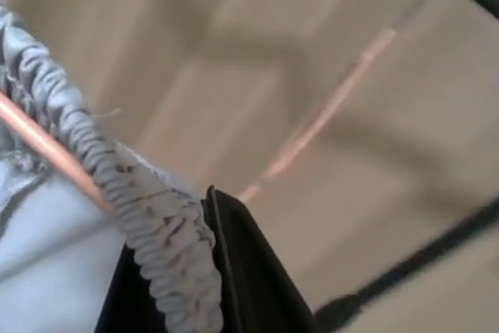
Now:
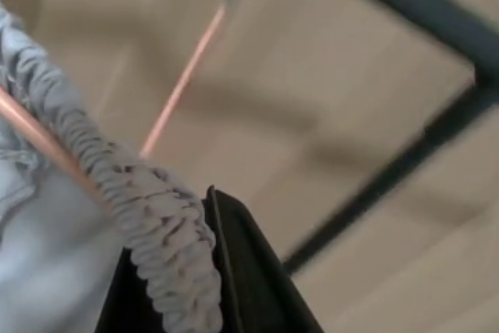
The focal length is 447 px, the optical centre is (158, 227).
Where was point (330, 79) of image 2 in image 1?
[456, 124]
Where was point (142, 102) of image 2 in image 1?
[272, 118]
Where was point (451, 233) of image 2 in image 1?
out of view
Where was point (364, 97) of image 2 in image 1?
[489, 147]
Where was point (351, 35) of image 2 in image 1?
[485, 84]
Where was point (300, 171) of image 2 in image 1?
[408, 211]
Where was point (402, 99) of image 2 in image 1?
out of view
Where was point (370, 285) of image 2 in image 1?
out of view
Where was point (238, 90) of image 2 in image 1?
[364, 121]
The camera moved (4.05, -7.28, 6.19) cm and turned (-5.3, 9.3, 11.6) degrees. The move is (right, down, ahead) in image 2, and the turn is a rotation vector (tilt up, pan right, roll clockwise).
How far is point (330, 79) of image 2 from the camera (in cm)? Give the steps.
Match in image 1: (456, 124)
Lens distortion: too large to triangulate
Depth by eye ≈ 56.6 cm
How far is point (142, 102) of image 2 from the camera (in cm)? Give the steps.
Match in image 1: (272, 118)
Lens distortion: small
Without the rotation = (272, 118) rotated by (5.3, -9.3, -11.6) degrees = (171, 63)
Shift in y = 63 - 102 = -39 px
Pixels from centre = 63 - 227 = -164 px
Depth = (focal length * move down - pixels from centre * move ahead) / shift = (447 * (-7.28) - (-164) * 6.19) / (-39) = (-3254.16 - (-1015.16)) / (-39) = -2239 / (-39) = 57.4 cm
